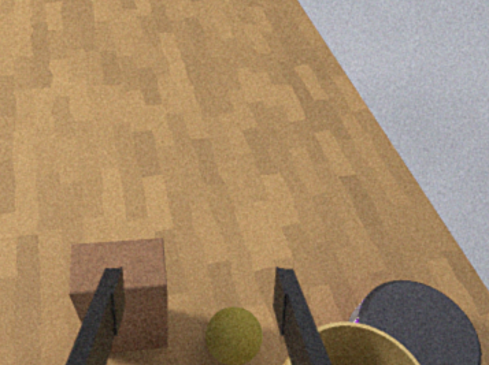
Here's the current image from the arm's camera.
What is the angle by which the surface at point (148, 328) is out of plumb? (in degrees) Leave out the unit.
0

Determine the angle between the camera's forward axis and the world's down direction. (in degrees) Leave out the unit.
42

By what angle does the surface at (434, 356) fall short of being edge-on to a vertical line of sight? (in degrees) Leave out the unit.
90

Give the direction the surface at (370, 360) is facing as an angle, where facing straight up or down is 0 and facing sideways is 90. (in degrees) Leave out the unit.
90

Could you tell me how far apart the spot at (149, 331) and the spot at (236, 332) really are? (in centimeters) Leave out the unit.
5.6

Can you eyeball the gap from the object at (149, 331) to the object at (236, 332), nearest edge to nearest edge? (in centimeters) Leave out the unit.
2.6

